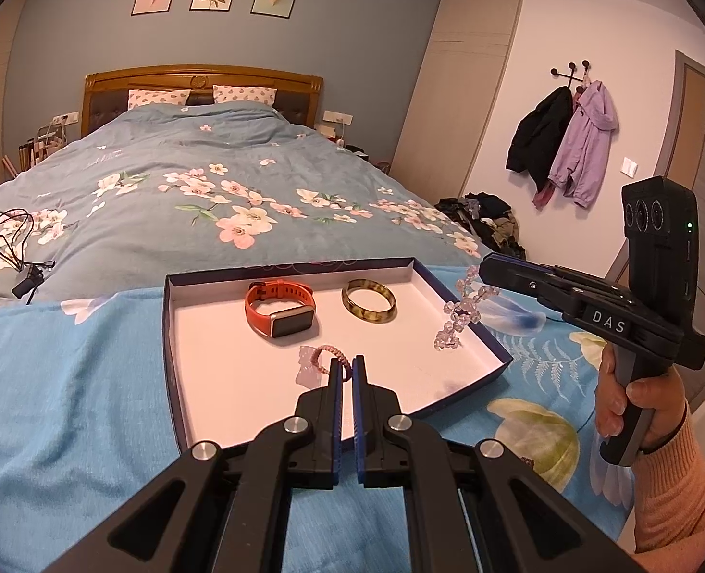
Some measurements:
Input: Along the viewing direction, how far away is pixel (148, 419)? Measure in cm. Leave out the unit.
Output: 15
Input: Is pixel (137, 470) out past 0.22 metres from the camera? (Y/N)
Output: N.
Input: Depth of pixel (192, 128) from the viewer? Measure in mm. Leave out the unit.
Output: 1242
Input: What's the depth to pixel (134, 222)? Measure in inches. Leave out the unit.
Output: 16
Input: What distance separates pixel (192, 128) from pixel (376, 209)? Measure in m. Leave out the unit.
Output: 1.16
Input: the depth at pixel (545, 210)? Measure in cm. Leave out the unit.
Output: 142
